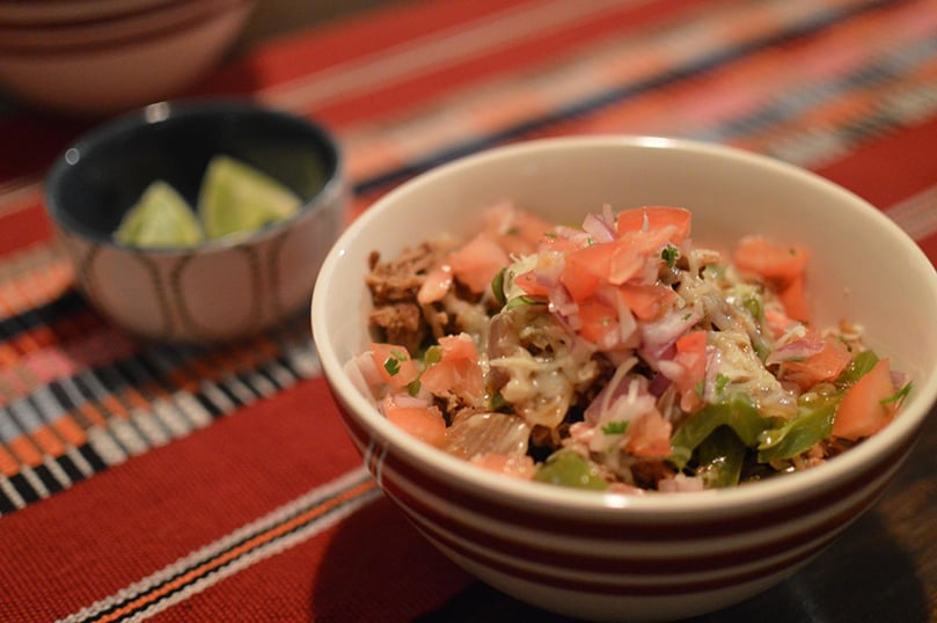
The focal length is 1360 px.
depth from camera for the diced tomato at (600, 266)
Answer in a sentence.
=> The diced tomato at (600, 266) sits about 290 mm away.
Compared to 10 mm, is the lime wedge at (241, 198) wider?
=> Yes.
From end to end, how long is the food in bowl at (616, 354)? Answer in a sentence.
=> I'd say 118 mm.
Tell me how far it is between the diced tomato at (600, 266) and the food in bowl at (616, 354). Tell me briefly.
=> roughly 19 mm
